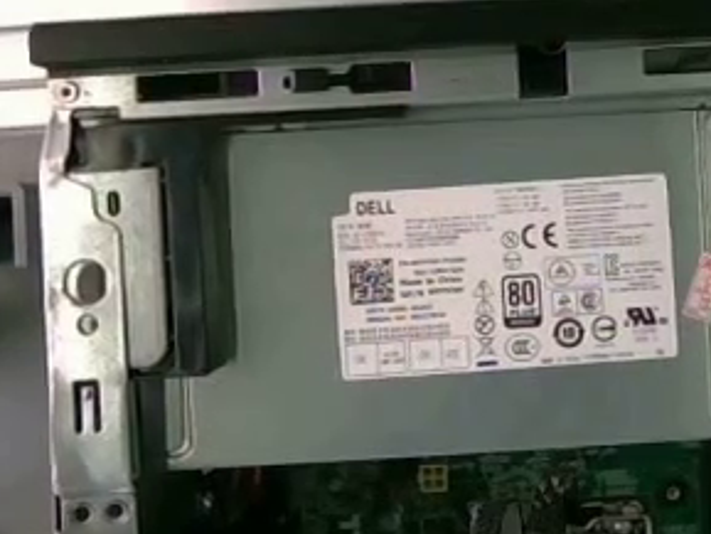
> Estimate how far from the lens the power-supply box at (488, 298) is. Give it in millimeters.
222 millimeters
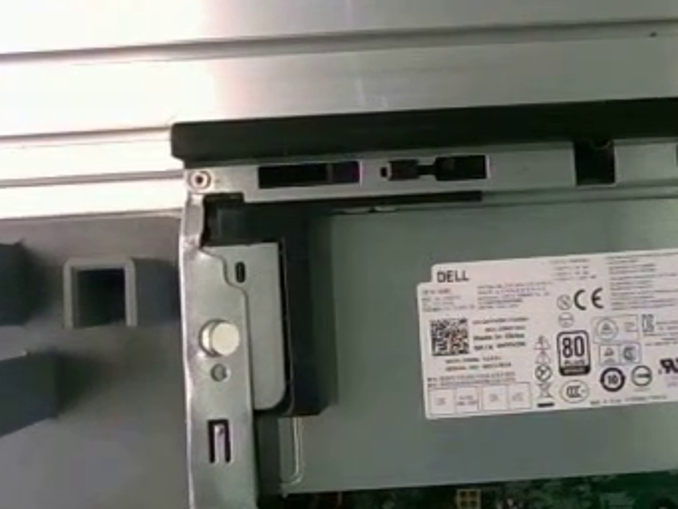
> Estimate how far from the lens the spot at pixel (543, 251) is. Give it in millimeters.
212 millimeters
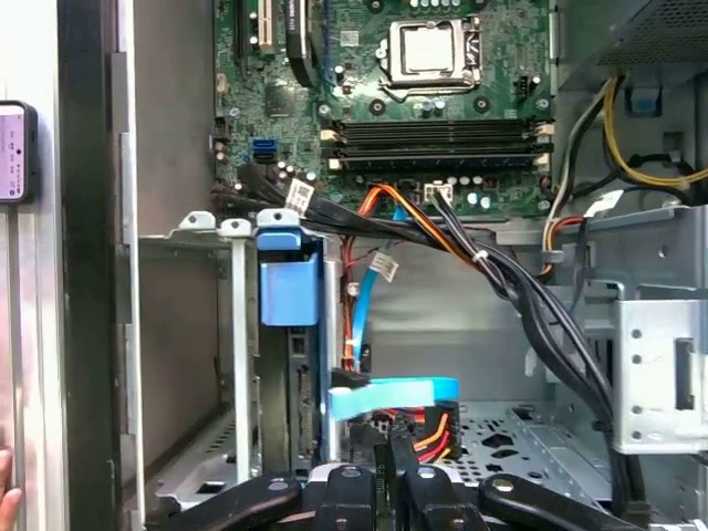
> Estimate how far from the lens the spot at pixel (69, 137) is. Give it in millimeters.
166 millimeters
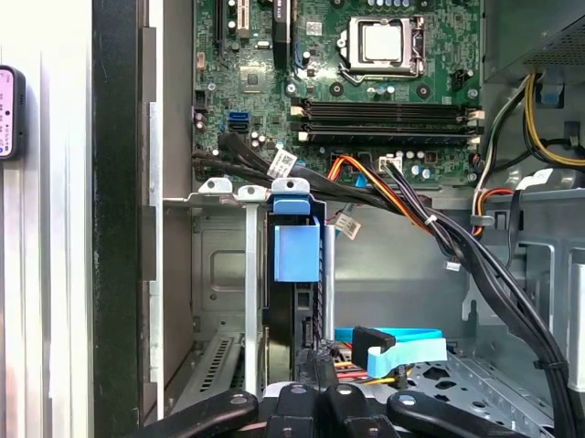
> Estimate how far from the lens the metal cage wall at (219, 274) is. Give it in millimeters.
320 millimeters
